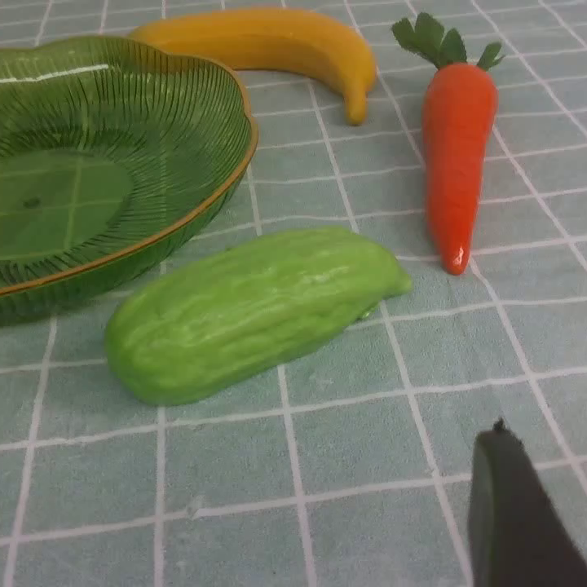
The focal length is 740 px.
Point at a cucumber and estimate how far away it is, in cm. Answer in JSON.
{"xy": [246, 308], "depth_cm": 26.6}
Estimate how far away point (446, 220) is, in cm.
34.4
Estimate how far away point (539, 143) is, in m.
0.414
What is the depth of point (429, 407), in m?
0.278
